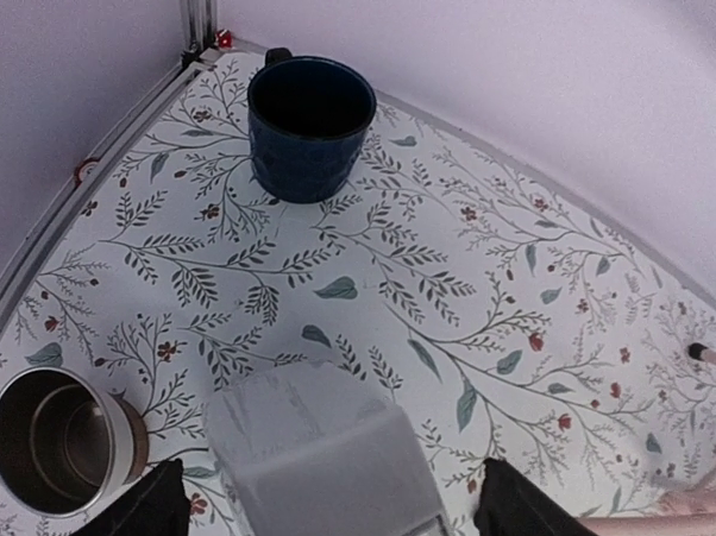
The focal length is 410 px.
[request] Please estimate the fingertips' distance from the dark cup near column 313, row 106.
A: 17.8 in
B: 11.3 in
[reply] B: 11.3 in
